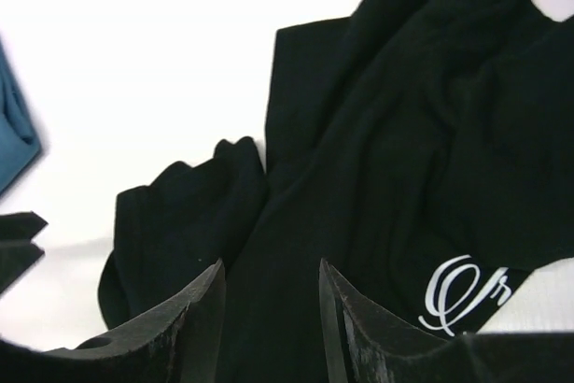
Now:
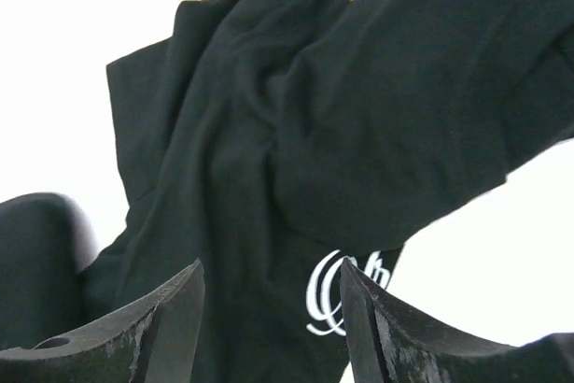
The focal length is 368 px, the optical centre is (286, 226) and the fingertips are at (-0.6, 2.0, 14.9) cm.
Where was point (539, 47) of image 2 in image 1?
out of view
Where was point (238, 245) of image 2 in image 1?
[376, 227]
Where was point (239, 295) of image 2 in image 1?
[363, 273]
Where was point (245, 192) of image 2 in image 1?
[400, 182]
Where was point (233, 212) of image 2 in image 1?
[381, 196]
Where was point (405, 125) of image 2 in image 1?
out of view
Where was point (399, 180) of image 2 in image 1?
[566, 208]
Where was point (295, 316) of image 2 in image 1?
[408, 305]
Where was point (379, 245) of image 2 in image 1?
[511, 262]
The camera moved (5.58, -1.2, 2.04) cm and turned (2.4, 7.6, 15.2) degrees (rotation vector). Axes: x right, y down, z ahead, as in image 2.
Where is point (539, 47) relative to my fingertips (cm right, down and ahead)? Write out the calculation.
Same point in image 1: out of view, so can't triangulate
Depth by eye ≈ 16.4 cm
Right of the camera ≈ 11.5 cm
Down from the camera ≈ -8.1 cm
From the fingertips = (right, down, depth) − fingertips = (11.5, -8.1, 16.4) − (-0.6, 2.0, 14.9) = (12.1, -10.1, 1.5) cm
Between the fingers? no
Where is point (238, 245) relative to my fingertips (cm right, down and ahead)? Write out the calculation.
Same point in image 1: (376, 227)
Lens distortion: small
With the camera's turn undone = (376, 227) rotated by (-2.4, -7.6, -15.2) degrees = (325, 225)
Disparity in x = 325 − 238 = 87 px
Pixels from centre = 325 − 286 = 39 px
Depth = (focal length × move right − pixels from centre × move ahead) ÷ disparity = (368 × 5.58 − 39 × 2.04) ÷ 87 = (2053.44 − 79.56) ÷ 87 = 1973.88 ÷ 87 = 22.7 cm
Right of the camera = (x − centre x) × depth ÷ focal length = (238 − 286) × 22.7 ÷ 368 = -3.0 cm
Down from the camera = (y − centre y) × depth ÷ focal length = (245 − 226) × 22.7 ÷ 368 = 1.2 cm
From the fingertips = (right, down, depth) − fingertips = (-3.0, 1.2, 22.7) − (-0.6, 2.0, 14.9) = (-2.4, -0.8, 7.8) cm
Between the fingers? no
